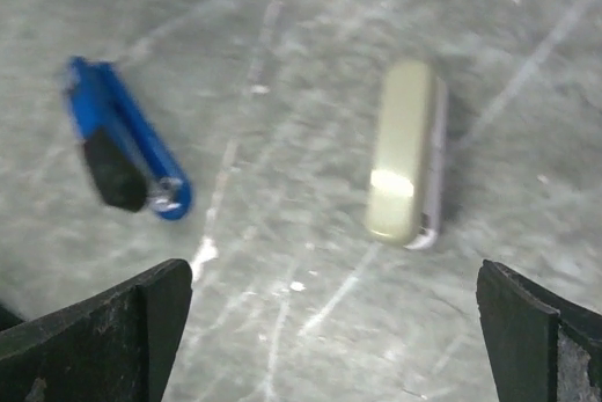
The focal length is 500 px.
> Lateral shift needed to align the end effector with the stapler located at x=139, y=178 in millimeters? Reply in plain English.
Lining my fingers up with the stapler located at x=139, y=178 takes a sideways move of 140 millimetres left.
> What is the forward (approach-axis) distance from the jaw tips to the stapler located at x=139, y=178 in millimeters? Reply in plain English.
In the gripper's forward direction, the gap from the tips to the stapler located at x=139, y=178 measures 154 millimetres.
